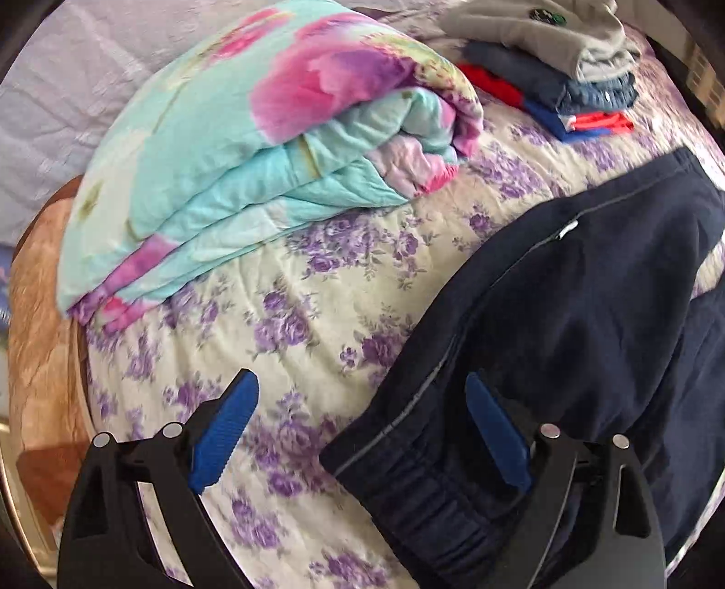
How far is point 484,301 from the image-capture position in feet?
0.486

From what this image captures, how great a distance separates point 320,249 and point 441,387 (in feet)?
0.412

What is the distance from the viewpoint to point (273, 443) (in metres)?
0.154

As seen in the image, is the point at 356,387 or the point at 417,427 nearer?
the point at 417,427

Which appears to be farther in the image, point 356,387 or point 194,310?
point 194,310

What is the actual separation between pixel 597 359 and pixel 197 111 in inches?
12.39

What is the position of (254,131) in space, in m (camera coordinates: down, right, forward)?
(-0.098, -0.064, 0.139)

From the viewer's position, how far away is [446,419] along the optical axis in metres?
0.131

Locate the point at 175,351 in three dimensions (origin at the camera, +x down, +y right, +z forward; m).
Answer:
(0.046, -0.152, 0.189)

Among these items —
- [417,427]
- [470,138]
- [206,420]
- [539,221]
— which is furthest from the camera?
[470,138]

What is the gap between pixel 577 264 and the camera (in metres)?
0.138

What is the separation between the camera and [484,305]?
5.81 inches

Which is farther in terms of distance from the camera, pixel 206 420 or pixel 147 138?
pixel 147 138

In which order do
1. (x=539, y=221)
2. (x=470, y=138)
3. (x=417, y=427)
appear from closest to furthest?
1. (x=417, y=427)
2. (x=539, y=221)
3. (x=470, y=138)

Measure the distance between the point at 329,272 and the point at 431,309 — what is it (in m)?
0.076

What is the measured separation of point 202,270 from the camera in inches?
7.98

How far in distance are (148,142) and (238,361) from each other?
0.660ft

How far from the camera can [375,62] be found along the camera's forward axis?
126 millimetres

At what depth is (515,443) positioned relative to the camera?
67 millimetres

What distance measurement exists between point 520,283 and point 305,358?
0.454 feet

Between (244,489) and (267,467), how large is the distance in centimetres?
2.7

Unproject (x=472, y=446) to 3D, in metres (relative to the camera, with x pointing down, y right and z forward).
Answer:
(0.077, 0.056, 0.120)

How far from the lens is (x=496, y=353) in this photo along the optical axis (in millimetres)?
136
